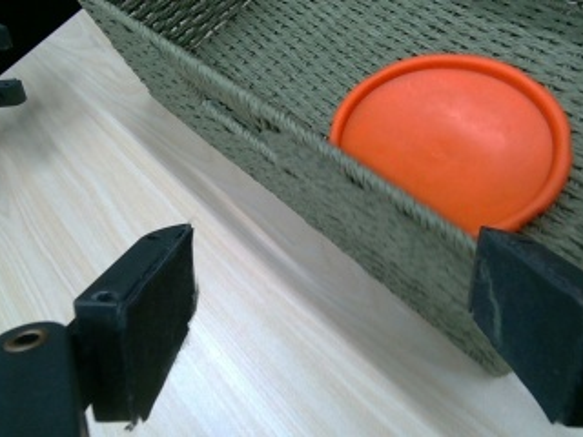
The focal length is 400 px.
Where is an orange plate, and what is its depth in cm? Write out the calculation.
Position in the image: (450, 122)
Edges: (375, 75), (556, 192)
Apparent size = sqrt((556 - 375)**2 + (192 - 75)**2) = 216 px
Real size ~ 14.2 cm
Distance from the camera = focal length * real size / apparent size = 400 * 14.2 / 216 = 26.3 cm
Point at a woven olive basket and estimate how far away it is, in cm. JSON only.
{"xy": [252, 66], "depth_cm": 36.9}
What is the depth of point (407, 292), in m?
0.220
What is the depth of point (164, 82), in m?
0.293
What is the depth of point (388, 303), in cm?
24.5
